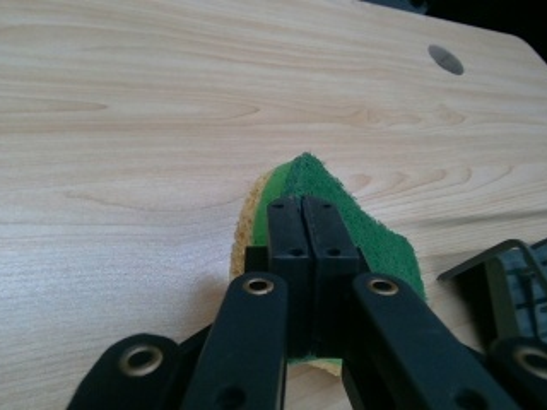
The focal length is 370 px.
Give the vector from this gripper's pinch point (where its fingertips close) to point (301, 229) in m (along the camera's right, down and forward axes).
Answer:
(0.001, -0.001, -0.022)

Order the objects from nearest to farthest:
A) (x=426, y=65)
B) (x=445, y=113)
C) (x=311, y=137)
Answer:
(x=311, y=137)
(x=445, y=113)
(x=426, y=65)

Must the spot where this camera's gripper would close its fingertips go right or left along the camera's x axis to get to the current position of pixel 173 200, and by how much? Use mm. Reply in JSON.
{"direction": "left", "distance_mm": 59}

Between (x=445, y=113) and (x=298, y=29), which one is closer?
(x=298, y=29)

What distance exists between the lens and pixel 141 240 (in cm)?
17.6

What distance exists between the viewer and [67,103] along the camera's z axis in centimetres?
20.0

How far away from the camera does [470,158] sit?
33.5 cm

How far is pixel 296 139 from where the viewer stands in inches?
10.14

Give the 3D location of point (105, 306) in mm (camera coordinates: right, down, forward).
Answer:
(-71, 43, 154)

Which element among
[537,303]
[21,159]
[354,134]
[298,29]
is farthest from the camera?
[298,29]

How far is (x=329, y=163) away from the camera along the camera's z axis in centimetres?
25.8

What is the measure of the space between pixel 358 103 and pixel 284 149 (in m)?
0.101

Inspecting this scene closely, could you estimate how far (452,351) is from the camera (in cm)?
5.6

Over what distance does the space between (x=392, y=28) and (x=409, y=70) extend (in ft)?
0.241

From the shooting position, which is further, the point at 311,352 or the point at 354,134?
the point at 354,134

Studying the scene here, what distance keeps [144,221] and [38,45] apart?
130mm

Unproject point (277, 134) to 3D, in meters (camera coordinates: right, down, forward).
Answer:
(0.003, -0.048, 0.253)

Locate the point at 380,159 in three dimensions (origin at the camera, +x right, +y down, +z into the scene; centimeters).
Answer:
(8.0, -3.4, 28.3)

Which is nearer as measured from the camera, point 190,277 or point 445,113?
point 190,277

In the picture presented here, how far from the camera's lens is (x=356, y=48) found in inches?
14.16

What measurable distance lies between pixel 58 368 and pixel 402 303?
0.437 feet

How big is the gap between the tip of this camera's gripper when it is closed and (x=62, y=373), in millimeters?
105

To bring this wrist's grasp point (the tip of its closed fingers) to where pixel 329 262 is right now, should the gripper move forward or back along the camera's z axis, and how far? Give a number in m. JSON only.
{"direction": "back", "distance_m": 0.035}

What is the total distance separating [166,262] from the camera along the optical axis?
0.576 ft

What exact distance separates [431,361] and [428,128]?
31.6 centimetres

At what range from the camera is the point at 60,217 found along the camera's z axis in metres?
0.166

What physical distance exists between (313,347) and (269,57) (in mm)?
260
